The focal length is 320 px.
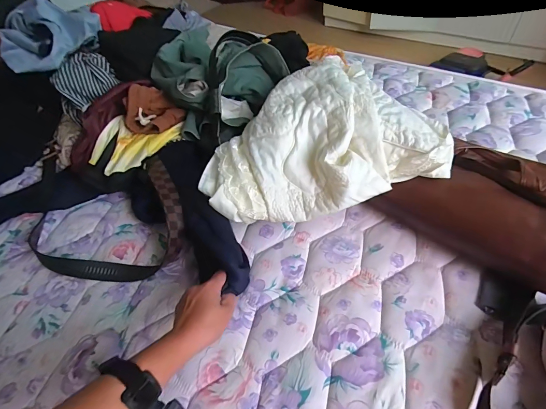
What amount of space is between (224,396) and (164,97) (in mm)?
569

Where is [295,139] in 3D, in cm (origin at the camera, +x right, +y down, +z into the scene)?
(3.9, -11.2, 54.5)

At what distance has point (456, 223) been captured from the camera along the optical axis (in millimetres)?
495

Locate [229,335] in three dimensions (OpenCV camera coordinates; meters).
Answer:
(-0.066, 0.200, 0.483)

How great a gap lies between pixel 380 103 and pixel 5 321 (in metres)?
0.731

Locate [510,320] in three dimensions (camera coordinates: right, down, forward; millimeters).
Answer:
(331, 162, 443)

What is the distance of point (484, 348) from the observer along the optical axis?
1.436 ft

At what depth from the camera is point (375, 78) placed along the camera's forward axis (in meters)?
0.928

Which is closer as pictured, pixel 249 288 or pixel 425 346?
pixel 425 346

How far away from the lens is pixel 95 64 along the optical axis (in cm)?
68.5

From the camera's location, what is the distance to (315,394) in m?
0.420

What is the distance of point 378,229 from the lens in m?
0.578

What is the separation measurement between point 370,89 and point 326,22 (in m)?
1.887

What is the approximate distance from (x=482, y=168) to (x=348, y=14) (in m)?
1.735

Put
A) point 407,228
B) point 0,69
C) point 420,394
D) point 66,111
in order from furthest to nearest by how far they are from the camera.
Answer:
point 0,69 → point 66,111 → point 407,228 → point 420,394

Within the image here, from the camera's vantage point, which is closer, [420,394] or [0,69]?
[420,394]

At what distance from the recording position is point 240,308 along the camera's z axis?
505mm

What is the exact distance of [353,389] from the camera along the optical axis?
420 millimetres

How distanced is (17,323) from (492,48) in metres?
2.247

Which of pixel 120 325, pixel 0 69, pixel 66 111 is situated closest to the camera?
pixel 120 325

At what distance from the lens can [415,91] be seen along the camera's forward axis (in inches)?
33.72

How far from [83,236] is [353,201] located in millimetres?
528

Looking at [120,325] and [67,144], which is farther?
[67,144]
